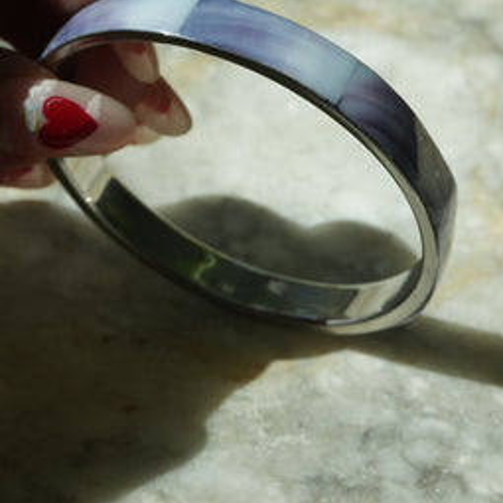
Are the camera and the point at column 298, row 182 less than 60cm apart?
Yes.

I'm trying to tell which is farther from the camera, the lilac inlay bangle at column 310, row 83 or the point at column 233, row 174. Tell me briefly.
the point at column 233, row 174

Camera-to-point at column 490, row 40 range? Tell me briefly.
About 33.4cm.

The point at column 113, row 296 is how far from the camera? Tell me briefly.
The camera is 30.0cm from the point at column 113, row 296.

